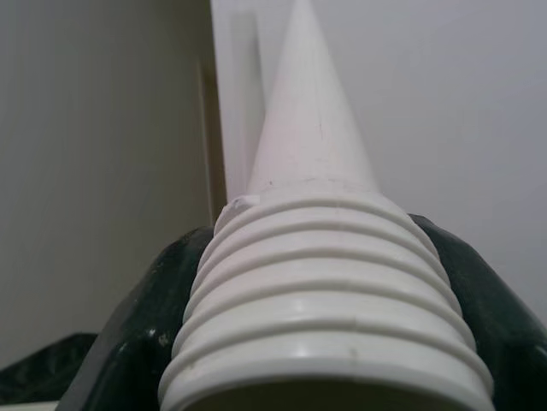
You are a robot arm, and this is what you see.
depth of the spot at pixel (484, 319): 2.4 inches
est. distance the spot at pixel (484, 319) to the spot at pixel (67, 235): 34.9 inches
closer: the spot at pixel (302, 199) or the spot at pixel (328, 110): the spot at pixel (302, 199)
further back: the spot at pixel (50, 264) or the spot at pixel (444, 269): the spot at pixel (50, 264)
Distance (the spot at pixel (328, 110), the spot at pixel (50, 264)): 34.2 inches
